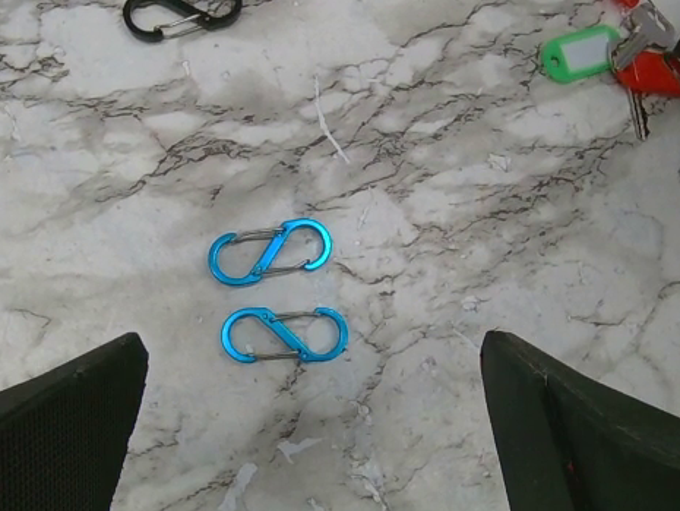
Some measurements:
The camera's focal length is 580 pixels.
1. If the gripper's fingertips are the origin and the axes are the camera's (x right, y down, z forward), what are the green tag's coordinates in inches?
(4.7, -4.9, 5.1)
